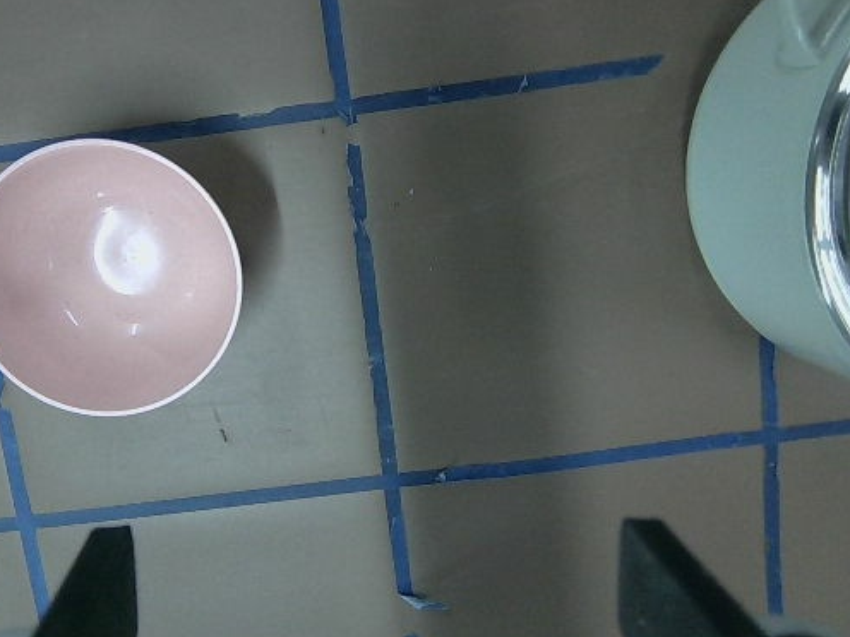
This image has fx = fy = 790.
Along the gripper's pointing direction, the pink bowl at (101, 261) lies ahead of the fingertips by 31.9 cm.
To bring the jaws onto the pink bowl vertically in the wrist view, the gripper should travel 2.3 cm up.
Compared with the fingertips, the pink bowl sits off to the side by 13.7 cm left.
